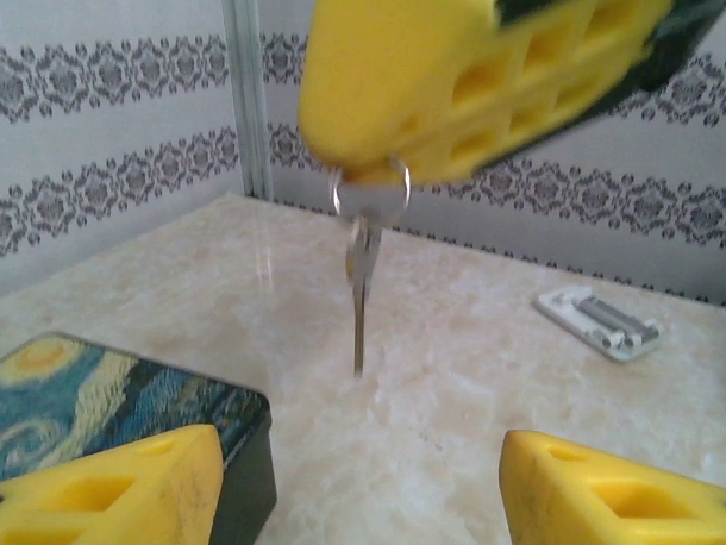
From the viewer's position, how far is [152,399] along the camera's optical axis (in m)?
0.259

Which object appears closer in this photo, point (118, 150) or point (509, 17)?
point (509, 17)

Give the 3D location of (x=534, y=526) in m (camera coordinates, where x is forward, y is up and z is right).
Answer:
(0.078, -0.043, 0.029)

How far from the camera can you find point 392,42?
0.235ft

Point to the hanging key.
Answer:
(358, 295)

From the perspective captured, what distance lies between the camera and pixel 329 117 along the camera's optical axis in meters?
0.083

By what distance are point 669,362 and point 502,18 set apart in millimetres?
458

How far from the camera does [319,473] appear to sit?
1.044 ft

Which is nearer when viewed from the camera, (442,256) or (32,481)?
(32,481)

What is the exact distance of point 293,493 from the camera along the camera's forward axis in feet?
1.000

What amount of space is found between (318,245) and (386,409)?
0.301 metres

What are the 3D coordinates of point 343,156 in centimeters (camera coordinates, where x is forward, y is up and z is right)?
(8.4, 2.1, -0.4)

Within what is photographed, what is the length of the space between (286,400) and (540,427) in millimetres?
200

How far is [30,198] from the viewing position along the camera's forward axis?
52.2 cm

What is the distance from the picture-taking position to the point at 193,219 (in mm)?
689

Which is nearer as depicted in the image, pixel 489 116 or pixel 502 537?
pixel 489 116

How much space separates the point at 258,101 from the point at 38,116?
0.334m

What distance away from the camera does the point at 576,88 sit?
0.310ft
